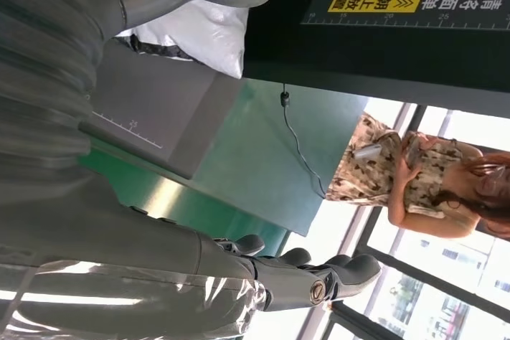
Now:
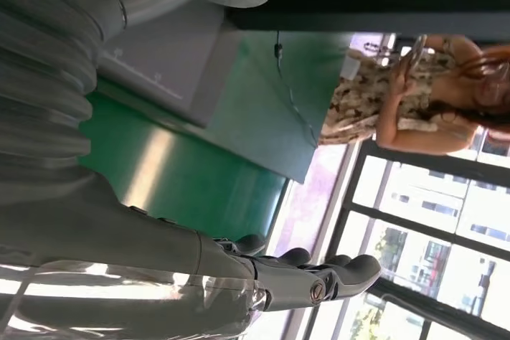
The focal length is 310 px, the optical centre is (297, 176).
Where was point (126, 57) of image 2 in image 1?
[97, 105]
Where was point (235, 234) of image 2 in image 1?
hidden
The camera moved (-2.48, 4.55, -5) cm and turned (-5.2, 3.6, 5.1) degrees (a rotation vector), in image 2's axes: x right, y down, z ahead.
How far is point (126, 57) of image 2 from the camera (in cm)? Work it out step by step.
In image 1: (97, 105)
Lens distortion: small
With the camera's turn undone = (97, 105) rotated by (5.2, -3.6, -5.1) degrees = (56, 91)
Parallax in x = 56 − 126 = -70 px
Pixels from centre = 56 − 297 = -241 px
Depth = (focal length × move right − pixels from centre × move ahead) / parallax = (310 × (-2.48) − (-241) × (-5)) / (-70) = (-768.8 − 1205) / (-70) = -1973.8 / (-70) = 28.2 cm
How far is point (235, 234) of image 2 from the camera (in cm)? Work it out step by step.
In image 1: hidden, so can't triangulate
Depth by eye ≈ 58.5 cm
